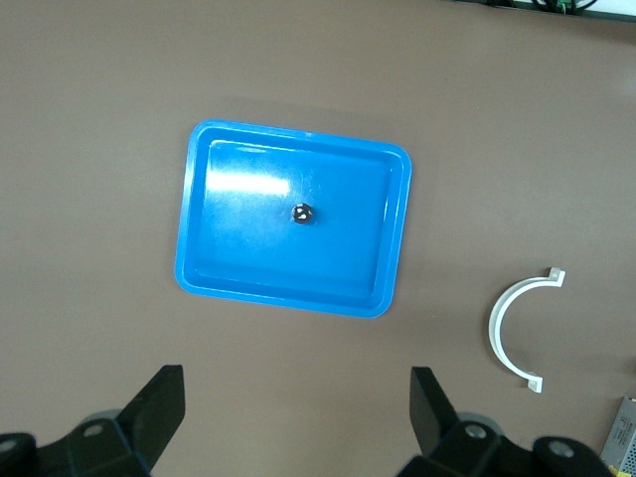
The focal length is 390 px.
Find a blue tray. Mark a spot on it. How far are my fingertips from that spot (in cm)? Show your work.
Where the fingertips would meet: pixel (296, 388), depth ≈ 16.4 cm
Blue tray: pixel (325, 255), depth ≈ 60.9 cm
Forward = object depth − fingertip depth = 60.9 − 16.4 = 44.5 cm
Right of the fingertips ≈ 1.7 cm
Down from the fingertips ≈ -4.2 cm
Total distance = √(forward² + right² + down²) = √(44.5² + 1.7² + (-4.2)²) = 44.7 cm
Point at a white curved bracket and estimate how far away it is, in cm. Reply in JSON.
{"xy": [555, 280], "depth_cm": 59.4}
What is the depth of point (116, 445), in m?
0.097
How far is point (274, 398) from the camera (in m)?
0.624
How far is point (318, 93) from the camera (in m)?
0.591
